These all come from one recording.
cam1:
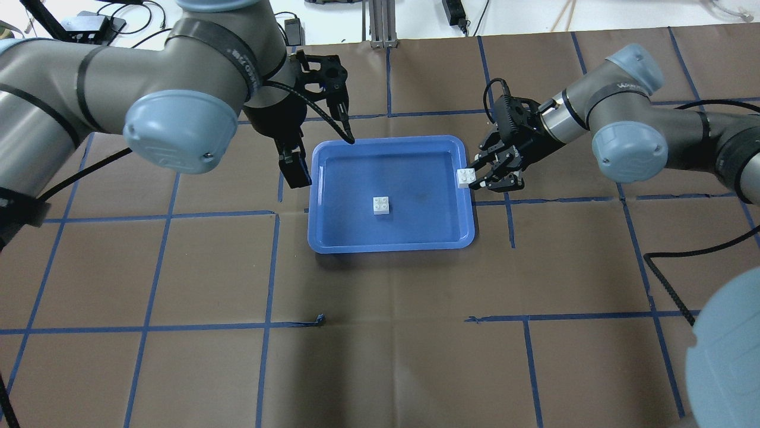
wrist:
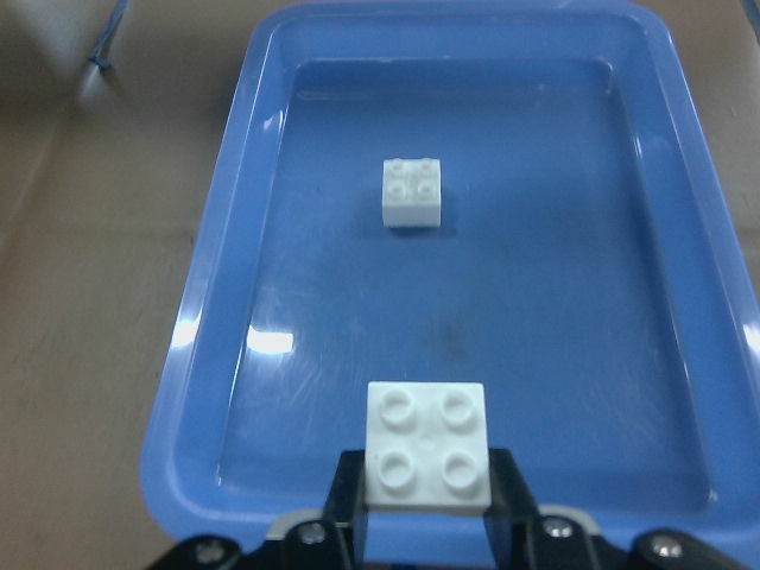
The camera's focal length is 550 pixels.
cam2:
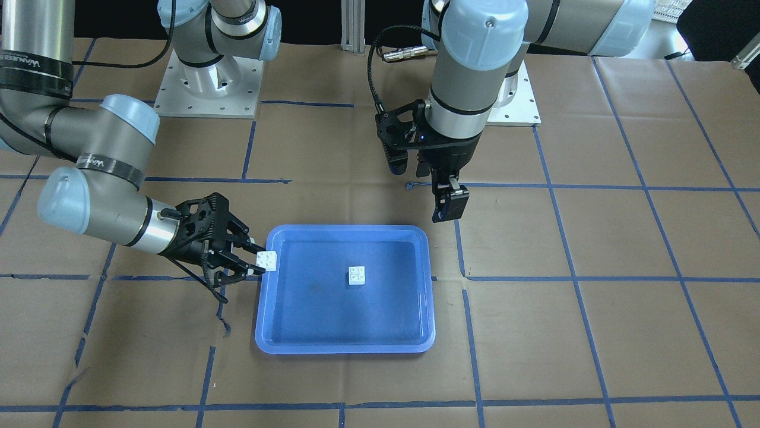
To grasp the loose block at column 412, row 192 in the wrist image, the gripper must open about 3 cm.
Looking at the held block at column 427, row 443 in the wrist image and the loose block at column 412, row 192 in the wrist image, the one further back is the loose block.
